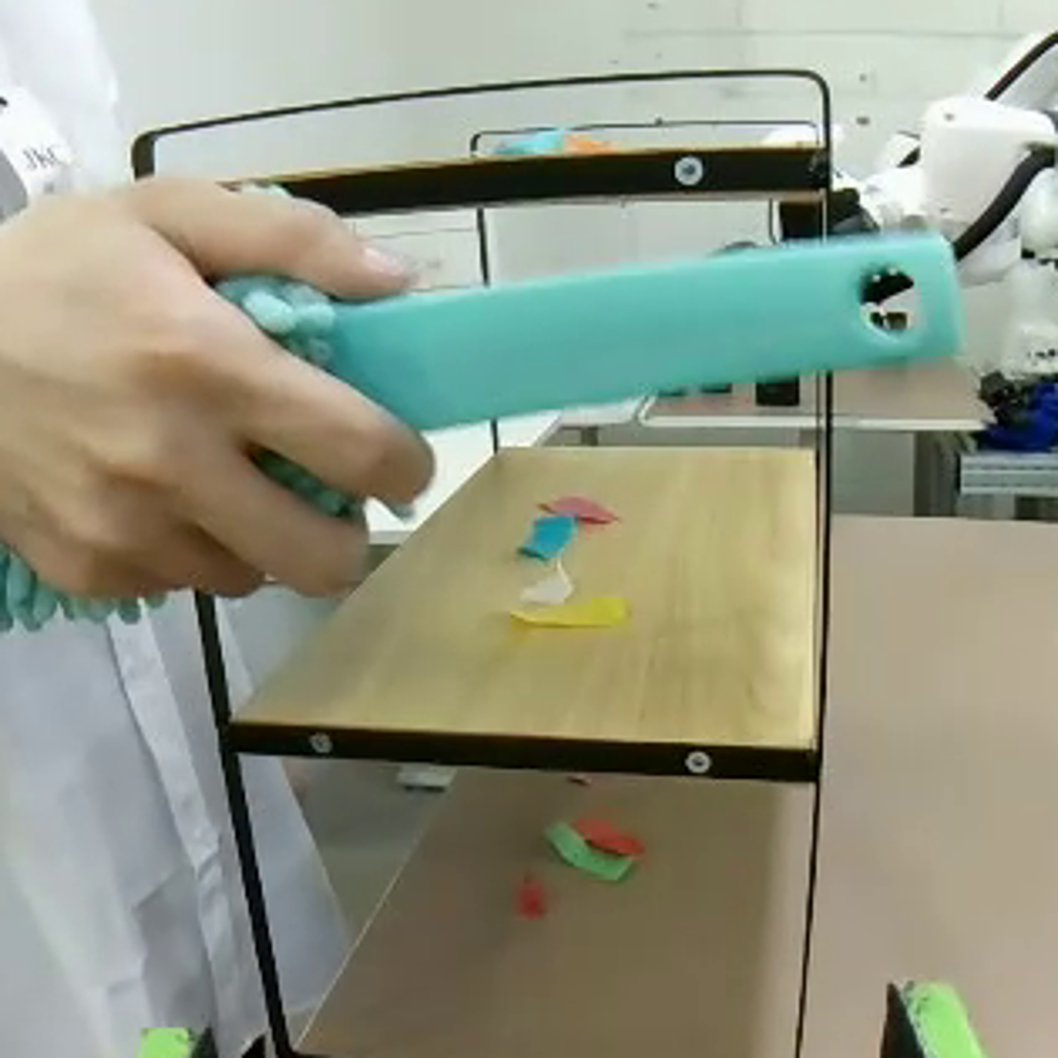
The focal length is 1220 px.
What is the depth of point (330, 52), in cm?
286.5
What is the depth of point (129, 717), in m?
0.618
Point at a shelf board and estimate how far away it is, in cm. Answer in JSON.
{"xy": [653, 985], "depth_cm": 51.5}
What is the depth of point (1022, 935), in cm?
51.6
